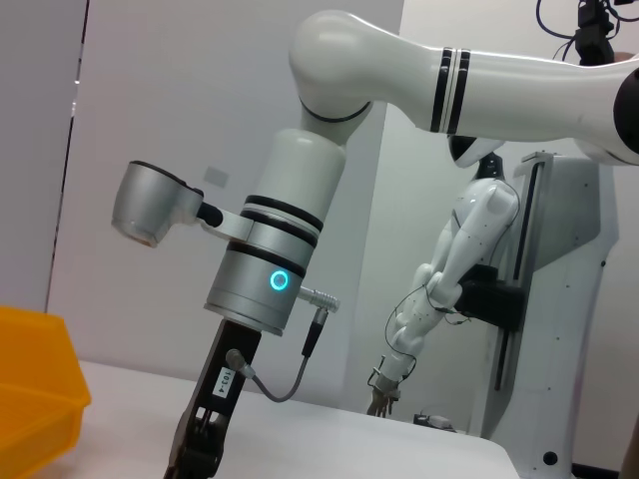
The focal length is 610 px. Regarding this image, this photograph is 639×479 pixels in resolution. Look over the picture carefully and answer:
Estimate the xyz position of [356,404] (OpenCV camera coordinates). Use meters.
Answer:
(0.177, 0.657, 2.465)

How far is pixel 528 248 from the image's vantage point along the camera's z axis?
193.5cm

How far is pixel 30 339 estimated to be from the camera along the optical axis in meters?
0.487

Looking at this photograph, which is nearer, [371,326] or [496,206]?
[496,206]

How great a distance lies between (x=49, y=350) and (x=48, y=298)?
0.348m

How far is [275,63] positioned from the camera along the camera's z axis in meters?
0.766

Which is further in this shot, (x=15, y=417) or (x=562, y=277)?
(x=562, y=277)

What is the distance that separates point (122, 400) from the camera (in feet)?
2.203

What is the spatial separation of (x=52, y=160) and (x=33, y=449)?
446 millimetres

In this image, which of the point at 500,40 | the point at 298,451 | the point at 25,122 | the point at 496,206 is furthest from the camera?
the point at 500,40

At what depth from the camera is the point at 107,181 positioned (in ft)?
2.586

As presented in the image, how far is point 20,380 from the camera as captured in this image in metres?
0.489

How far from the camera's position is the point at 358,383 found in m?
2.460

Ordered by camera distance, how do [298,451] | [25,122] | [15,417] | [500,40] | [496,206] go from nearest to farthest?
1. [15,417]
2. [298,451]
3. [25,122]
4. [496,206]
5. [500,40]

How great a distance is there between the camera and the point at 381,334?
2.437 metres

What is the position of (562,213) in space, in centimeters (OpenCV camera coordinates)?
(77.2, -9.1, 189.9)

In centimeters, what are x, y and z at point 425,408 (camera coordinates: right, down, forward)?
(45.5, 67.4, 247.1)

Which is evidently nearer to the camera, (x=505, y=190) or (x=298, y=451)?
(x=298, y=451)

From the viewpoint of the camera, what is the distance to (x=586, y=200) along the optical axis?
1892 millimetres

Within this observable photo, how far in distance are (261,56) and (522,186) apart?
4.662 feet

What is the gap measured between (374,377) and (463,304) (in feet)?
1.233

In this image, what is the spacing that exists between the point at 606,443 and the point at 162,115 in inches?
97.62

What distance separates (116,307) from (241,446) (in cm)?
29.6
